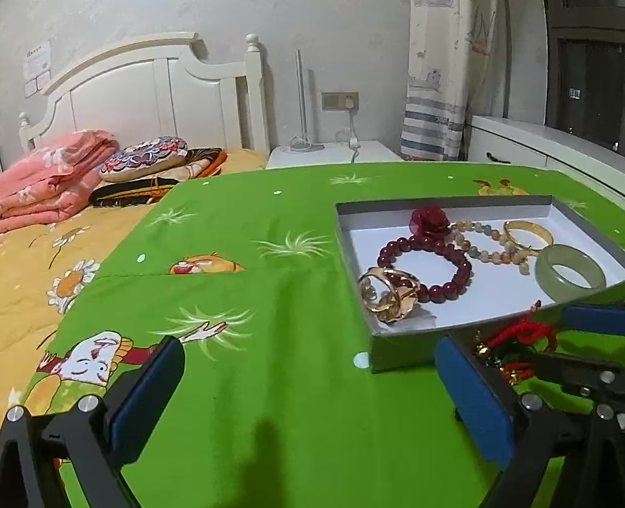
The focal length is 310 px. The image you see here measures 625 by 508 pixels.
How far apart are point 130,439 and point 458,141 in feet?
3.640

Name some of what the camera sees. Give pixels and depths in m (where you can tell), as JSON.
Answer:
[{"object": "white cabinet", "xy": [559, 159], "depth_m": 0.507}, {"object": "yellow flowered quilt", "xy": [14, 273]}, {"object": "green cloth", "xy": [261, 422], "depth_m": 0.143}, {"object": "nightstand", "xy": [336, 156]}]

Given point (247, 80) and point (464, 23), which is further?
point (247, 80)

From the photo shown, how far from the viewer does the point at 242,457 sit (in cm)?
12.6

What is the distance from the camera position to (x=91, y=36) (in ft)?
3.237

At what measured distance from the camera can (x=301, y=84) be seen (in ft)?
4.129

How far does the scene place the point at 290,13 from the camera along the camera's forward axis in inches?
42.60

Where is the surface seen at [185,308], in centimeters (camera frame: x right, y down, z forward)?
(-9.9, 4.3, 22.3)

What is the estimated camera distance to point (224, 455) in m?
0.126

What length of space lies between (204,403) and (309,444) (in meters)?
0.064

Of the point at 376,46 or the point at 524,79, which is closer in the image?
the point at 524,79

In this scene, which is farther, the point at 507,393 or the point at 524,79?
the point at 524,79

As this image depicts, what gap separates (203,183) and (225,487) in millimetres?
460

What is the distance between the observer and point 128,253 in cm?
30.0

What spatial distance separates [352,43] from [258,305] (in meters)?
1.406

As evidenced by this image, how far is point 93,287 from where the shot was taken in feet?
0.824

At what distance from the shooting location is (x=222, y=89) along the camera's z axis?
1212mm

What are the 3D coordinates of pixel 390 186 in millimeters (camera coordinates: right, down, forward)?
(111, -94, 416)
